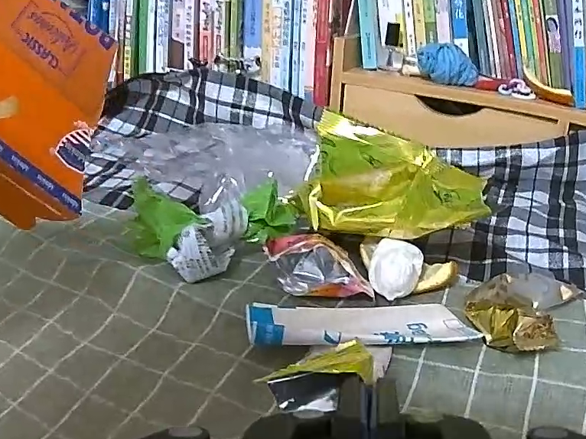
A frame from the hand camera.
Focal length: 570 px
- To slide the white-and-blue tube until it touches the green wrapper, which way, right or left, must the white-and-blue tube be pushed as seen in the image?
- left
- Which way does the green wrapper slide in the picture if it's pulled away from the white-and-blue tube, left or right?
- left
- If a waterline drawn on the image rose steadily from its bottom edge, which of the green wrapper or the white-and-blue tube would it reach first?
- the white-and-blue tube
